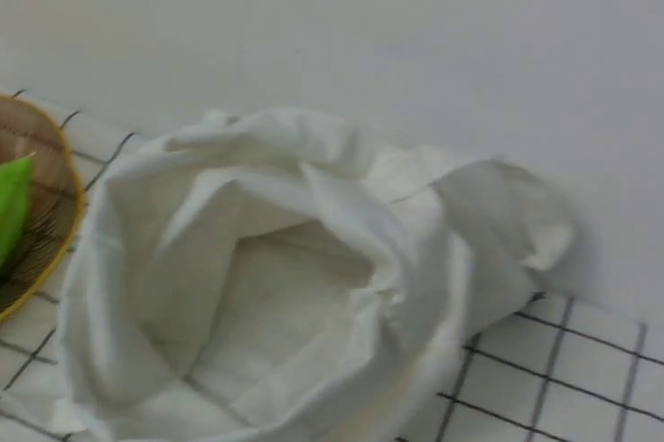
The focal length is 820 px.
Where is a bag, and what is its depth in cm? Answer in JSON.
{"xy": [300, 258], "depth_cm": 51.6}
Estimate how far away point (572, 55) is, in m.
0.39
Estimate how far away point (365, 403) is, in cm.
42.1
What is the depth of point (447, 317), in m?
0.43
